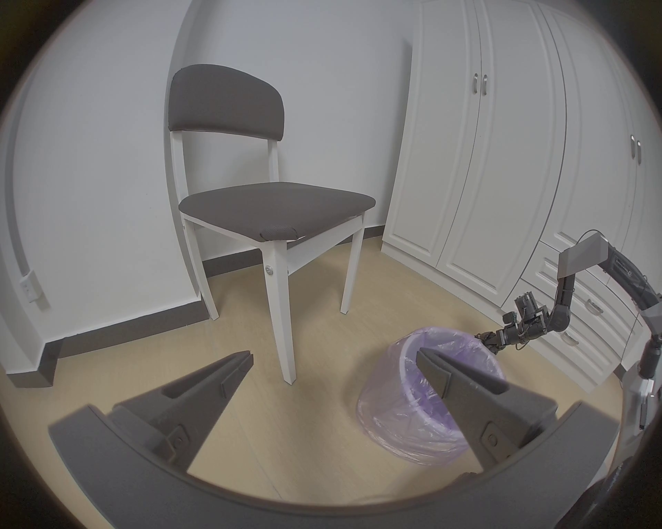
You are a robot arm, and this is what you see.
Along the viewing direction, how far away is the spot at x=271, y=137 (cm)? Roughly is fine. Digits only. 51
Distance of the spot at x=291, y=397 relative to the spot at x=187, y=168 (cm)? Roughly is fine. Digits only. 86
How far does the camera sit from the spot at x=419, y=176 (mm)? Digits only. 831
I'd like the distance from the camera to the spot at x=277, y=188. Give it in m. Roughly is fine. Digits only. 0.42
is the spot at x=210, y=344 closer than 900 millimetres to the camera Yes
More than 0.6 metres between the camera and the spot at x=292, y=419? No
